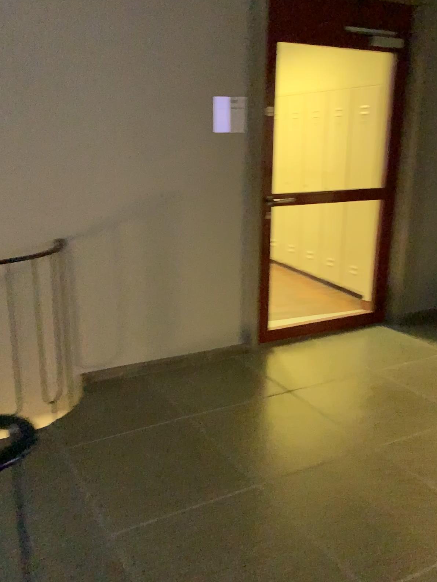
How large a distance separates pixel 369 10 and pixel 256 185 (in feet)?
4.87

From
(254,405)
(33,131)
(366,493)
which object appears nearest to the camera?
(366,493)

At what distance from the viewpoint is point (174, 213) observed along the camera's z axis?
364 cm

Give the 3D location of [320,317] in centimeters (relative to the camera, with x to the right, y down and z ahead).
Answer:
(81, 22, 464)

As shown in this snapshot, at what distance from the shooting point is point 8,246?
320 centimetres

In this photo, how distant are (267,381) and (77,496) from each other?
152 cm

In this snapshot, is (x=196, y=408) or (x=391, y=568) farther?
(x=196, y=408)

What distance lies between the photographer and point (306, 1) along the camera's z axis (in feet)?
12.4

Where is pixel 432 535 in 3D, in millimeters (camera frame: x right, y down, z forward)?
(825, 941, 2230)

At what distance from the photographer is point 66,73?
3138mm

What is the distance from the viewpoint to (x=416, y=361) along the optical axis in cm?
393

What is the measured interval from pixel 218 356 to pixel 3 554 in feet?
6.91

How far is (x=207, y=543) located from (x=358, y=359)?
2.10m

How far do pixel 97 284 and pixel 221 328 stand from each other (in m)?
0.95

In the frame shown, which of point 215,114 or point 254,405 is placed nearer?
point 254,405

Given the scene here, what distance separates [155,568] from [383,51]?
3694 mm

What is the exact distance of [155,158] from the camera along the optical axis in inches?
137

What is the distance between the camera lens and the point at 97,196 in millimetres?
3384

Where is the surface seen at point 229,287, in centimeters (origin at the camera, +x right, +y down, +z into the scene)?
(7, -2, 397)

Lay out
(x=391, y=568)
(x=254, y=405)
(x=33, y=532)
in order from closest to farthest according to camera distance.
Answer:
(x=391, y=568) < (x=33, y=532) < (x=254, y=405)

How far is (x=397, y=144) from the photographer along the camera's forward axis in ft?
14.4

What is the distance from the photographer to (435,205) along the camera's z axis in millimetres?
4694

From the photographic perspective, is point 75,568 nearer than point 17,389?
Yes
